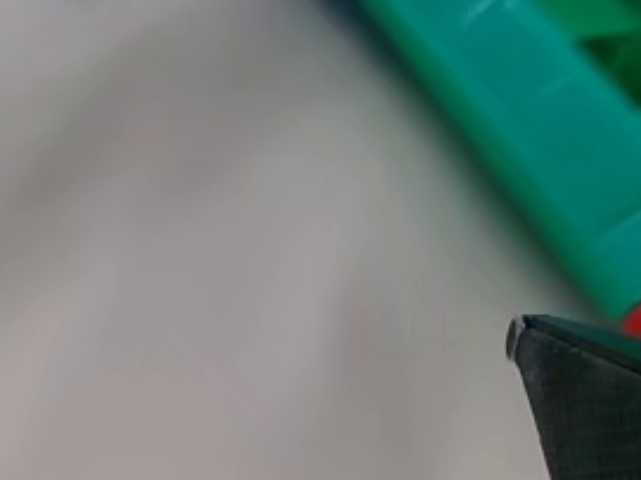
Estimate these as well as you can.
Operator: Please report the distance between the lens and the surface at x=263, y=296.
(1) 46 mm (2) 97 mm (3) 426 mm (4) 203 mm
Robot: (4) 203 mm
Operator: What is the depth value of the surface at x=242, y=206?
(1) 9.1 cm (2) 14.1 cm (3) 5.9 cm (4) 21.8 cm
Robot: (4) 21.8 cm
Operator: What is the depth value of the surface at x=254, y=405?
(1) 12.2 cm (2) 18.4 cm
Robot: (2) 18.4 cm
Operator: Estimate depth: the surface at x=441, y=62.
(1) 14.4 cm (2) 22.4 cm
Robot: (2) 22.4 cm
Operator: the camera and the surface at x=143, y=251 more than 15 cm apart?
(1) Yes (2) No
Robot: (1) Yes
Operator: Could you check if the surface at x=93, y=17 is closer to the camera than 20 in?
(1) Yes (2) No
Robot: (1) Yes
